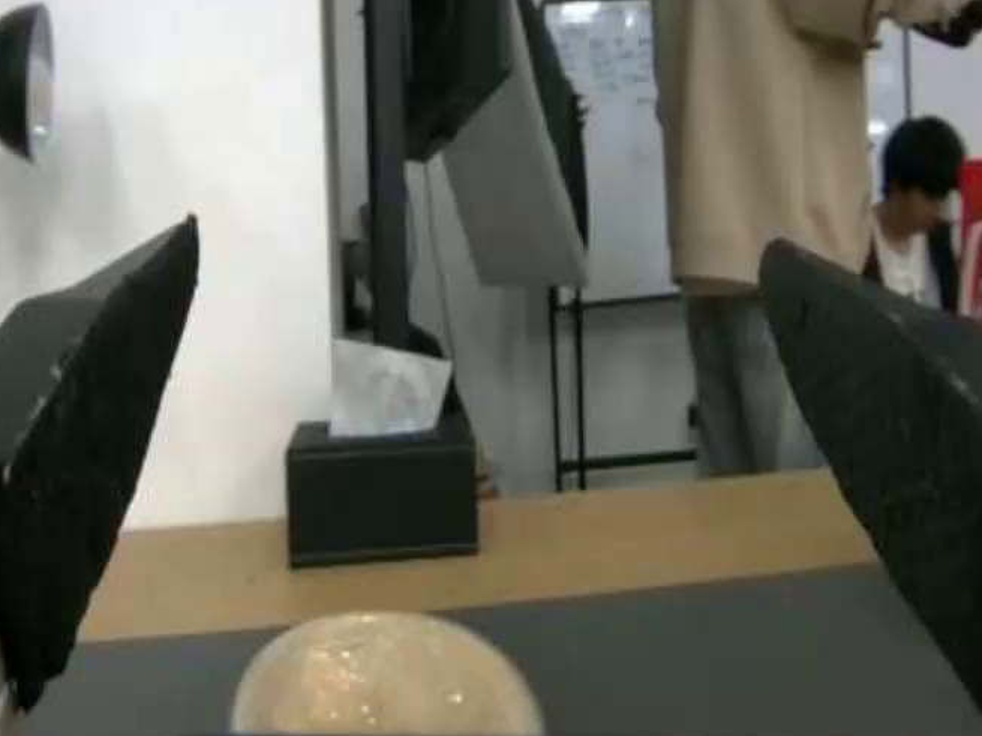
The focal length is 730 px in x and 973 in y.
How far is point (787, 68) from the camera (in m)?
1.309
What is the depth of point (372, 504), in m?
0.748
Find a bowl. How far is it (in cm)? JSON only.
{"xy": [389, 673], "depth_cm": 44.7}
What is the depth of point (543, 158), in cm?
190.2
